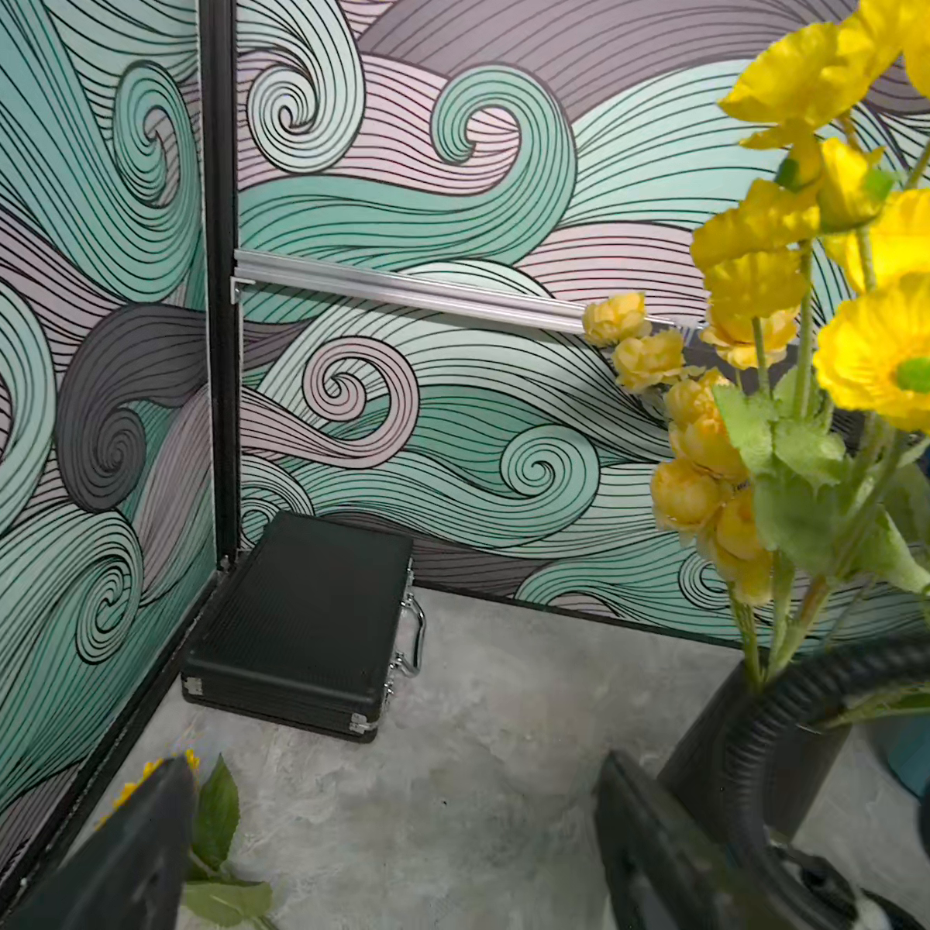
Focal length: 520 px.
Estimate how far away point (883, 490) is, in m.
0.219
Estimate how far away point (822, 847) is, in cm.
49.3
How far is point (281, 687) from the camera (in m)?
0.524
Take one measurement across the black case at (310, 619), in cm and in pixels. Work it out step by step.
Real span ~ 26.5 cm
Edges: (286, 723), (334, 523)
Span in the image = sqrt((334 - 286)**2 + (723 - 523)**2) = 206 px
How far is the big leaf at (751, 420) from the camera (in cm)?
27.2
